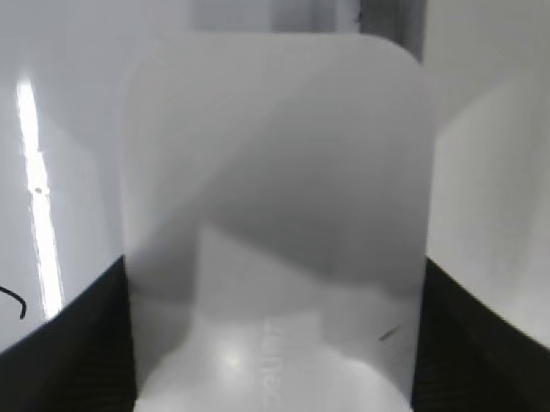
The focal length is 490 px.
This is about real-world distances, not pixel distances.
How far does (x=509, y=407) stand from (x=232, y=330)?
0.052 meters

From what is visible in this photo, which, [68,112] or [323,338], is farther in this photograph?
[68,112]

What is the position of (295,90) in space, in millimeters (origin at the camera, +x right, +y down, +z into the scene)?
(4, -22, 91)

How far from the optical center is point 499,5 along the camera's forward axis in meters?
0.132

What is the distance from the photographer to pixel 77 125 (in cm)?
15.6

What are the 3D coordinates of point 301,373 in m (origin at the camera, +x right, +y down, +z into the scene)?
(0.006, 0.035, 0.105)

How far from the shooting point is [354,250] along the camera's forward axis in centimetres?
9.8

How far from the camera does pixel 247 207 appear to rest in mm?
95

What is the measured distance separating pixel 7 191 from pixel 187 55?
0.360 ft

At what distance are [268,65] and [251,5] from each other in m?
0.056

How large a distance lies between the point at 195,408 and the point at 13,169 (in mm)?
106

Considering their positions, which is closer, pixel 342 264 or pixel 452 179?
pixel 342 264

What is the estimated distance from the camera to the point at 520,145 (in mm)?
146

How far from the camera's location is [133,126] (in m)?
0.092

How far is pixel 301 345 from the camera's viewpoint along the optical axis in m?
0.103

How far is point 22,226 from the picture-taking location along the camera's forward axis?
172 mm

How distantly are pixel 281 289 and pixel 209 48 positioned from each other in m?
0.049

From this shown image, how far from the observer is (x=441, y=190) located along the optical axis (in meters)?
0.153

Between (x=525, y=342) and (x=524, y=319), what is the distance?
0.325 ft

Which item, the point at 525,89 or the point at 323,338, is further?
the point at 525,89

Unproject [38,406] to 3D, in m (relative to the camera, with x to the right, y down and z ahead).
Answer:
(-0.031, 0.026, 0.067)
